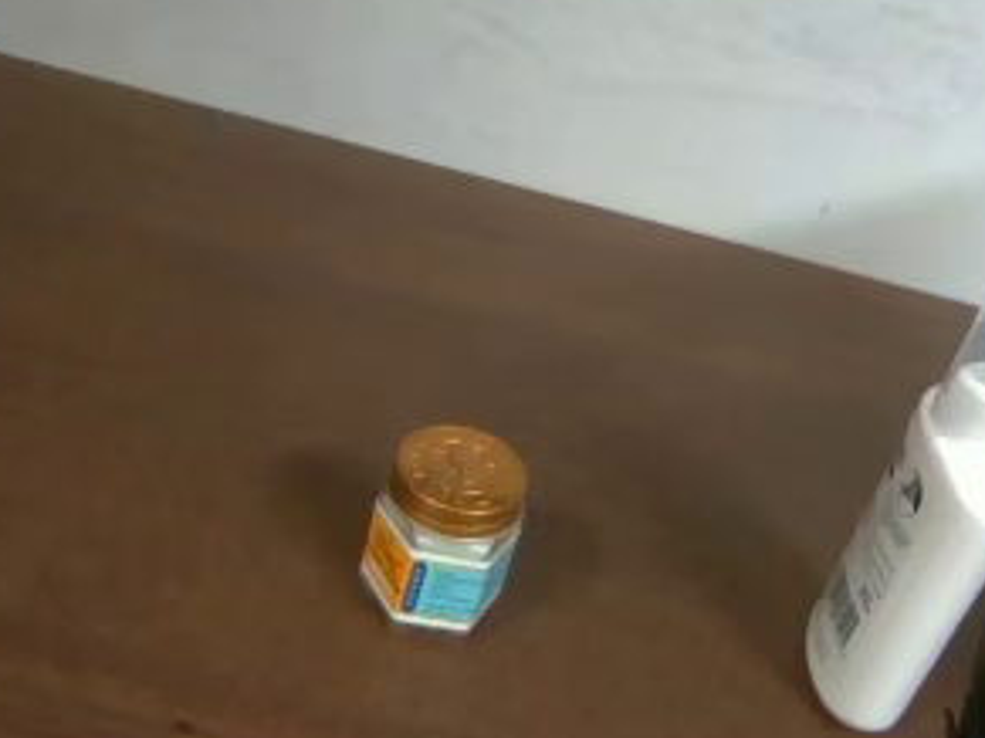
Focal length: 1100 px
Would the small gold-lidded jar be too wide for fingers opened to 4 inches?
Nope
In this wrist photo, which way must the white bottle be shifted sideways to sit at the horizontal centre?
Left
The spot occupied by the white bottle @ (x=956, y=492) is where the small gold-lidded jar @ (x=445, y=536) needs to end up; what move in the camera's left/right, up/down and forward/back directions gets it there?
Right: 5 inches, up: 1 inch, back: 1 inch
